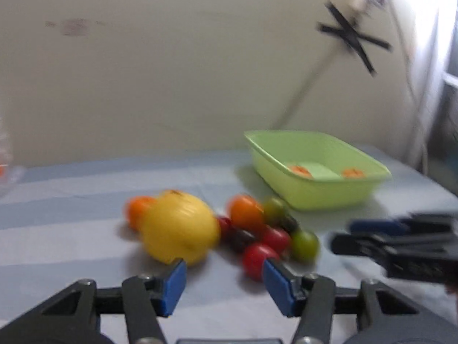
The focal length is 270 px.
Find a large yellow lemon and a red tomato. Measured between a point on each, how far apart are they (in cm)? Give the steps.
Large yellow lemon: pixel (179, 226), depth ≈ 20.3 cm
Red tomato: pixel (256, 253), depth ≈ 21.9 cm
Offset in the image plane ≈ 6.5 cm
Depth offset = 21.9 − 20.3 = 1.6 cm
Distance = √(offset in the image plane² + depth offset²) = √(6.5² + 1.6²) = 6.7 cm
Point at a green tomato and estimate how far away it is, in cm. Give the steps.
Position in the image: (304, 240)
Opposite edges: (304, 262), (306, 230)
Size in the image = √((306 − 304)² + (262 − 230)²) = 32 px
Real size ≈ 3.0 cm
Depth = focal length × real size / size in the image = 270 × 3.0 / 32 = 25.3 cm
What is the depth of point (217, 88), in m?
0.428
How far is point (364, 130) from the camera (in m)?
0.607
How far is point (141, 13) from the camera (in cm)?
31.4
